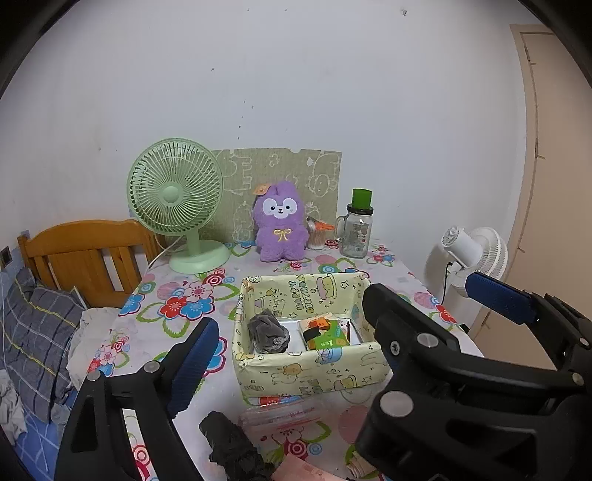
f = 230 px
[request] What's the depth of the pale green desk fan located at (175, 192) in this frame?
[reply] Somewhere near 38.5 centimeters.
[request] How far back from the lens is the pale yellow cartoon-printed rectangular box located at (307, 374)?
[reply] That's 23.0 centimeters.
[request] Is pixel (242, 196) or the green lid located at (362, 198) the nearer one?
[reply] The green lid located at (362, 198), it seems.
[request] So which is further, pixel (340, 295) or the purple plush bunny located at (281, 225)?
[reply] Looks like the purple plush bunny located at (281, 225).
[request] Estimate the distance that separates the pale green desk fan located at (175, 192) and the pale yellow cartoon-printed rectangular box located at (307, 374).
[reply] That's roughly 39.1 centimeters.
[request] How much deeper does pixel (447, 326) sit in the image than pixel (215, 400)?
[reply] 12.7 centimeters, approximately.
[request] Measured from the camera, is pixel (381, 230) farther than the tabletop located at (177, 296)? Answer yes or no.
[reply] Yes
